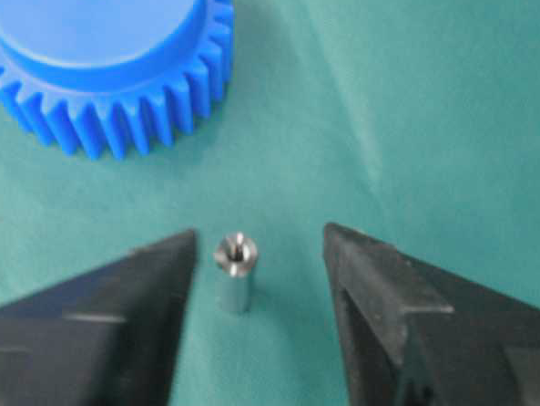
Is the gear @ (x=111, y=64) less than 14 in out from the lens? Write 1 for yes and 0 for no. 1
Could you estimate how far the spot at (x=493, y=373) is from the camera? roughly 2.5 in
How distant is the spot at (x=146, y=203) from the spot at (x=178, y=50)? roughly 1.9 in
